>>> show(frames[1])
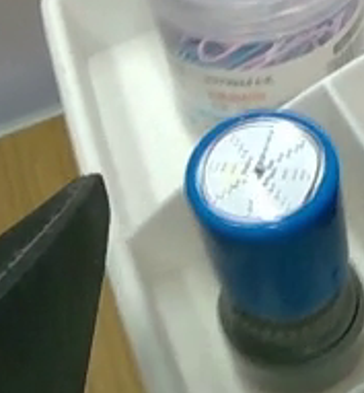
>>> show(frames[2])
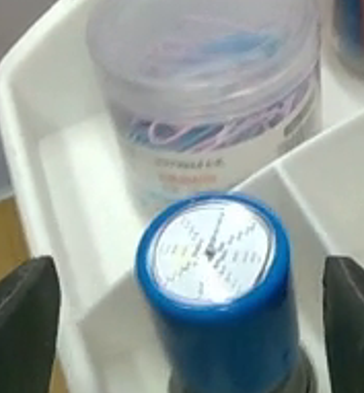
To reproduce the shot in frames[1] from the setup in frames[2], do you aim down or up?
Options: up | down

down

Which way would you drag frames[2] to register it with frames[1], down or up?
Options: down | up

up

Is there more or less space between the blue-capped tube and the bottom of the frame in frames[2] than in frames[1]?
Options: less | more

less

